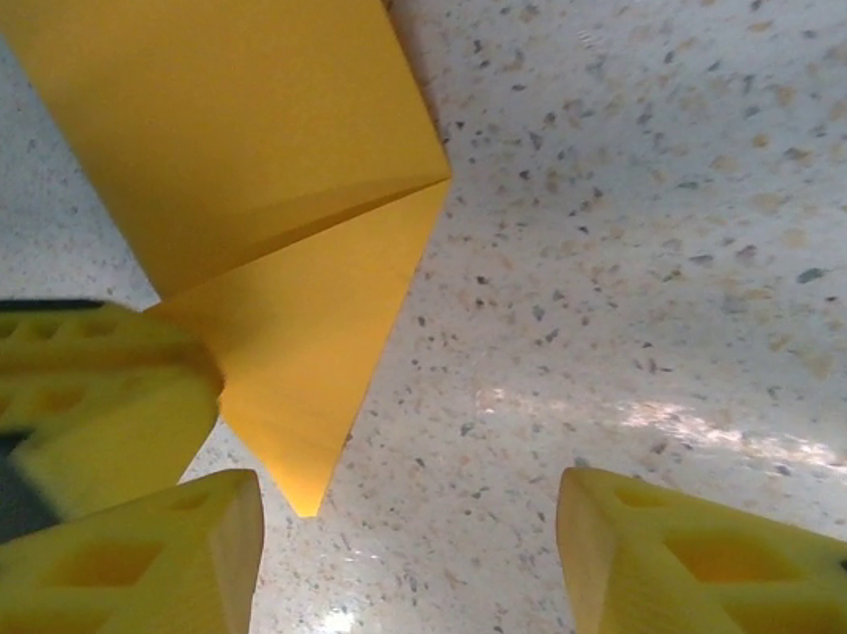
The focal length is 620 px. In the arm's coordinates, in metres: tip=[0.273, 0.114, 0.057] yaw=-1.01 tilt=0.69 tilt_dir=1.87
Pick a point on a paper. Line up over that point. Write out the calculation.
Paper: pixel (197, 30)
Spot straight below the gripper: (556, 379)
Gap right in the picture ≈ -0.085 m
Gap up in the picture ≈ 0.072 m
Picture right, in the arm's axes = (cos(yaw), sin(yaw)) = (cos(-1.01), sin(-1.01)) = (0.532, -0.847)
Picture up, in the arm's axes = (-sin(yaw), cos(yaw)) = (0.847, 0.532)
Move = gap right × picture right + gap up × picture up = -0.085 × (0.532, -0.847) + 0.072 × (0.847, 0.532) = (0.016, 0.110) m
Target = tip + move = (0.273, 0.114) + (0.016, 0.110) = (0.289, 0.224) m
Length of the move = √(0.016² + 0.110²) = 0.111 m
Lined up already (within 0.02 m)? 0.111 ≥ 0.02, so no
